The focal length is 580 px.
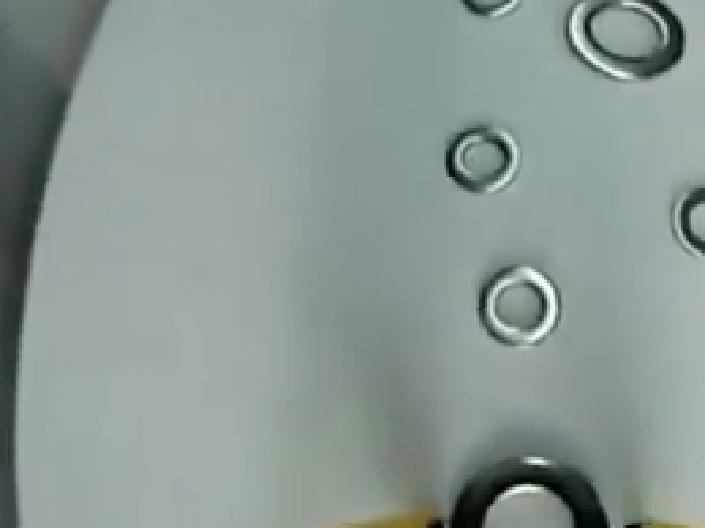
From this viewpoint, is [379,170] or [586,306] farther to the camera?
[379,170]

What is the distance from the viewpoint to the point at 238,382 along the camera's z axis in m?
0.142

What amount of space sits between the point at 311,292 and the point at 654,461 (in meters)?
0.090

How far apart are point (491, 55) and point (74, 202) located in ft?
0.458

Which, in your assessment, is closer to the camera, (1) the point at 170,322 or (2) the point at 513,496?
(2) the point at 513,496

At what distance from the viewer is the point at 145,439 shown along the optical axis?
0.145m

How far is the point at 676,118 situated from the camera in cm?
13.2

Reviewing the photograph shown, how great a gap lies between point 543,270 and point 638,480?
0.054 m

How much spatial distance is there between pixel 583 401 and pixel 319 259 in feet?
0.237

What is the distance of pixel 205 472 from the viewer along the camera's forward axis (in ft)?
0.453

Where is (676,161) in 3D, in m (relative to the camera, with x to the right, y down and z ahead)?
(0.080, -0.027, 0.128)

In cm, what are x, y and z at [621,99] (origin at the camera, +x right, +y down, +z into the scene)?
(7.0, -4.5, 13.7)

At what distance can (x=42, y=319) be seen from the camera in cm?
16.8

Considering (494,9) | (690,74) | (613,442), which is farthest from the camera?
(494,9)

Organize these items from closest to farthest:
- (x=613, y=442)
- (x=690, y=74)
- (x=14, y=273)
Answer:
(x=613, y=442), (x=690, y=74), (x=14, y=273)

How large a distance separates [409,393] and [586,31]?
11.1 centimetres

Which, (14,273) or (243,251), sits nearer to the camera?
(243,251)

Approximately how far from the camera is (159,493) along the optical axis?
0.459 feet

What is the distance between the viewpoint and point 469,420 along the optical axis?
124 mm

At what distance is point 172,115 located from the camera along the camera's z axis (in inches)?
6.95

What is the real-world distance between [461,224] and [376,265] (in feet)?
0.075

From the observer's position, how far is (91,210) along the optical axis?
0.175m

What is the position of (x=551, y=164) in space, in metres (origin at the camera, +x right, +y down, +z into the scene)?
(0.049, -0.025, 0.137)
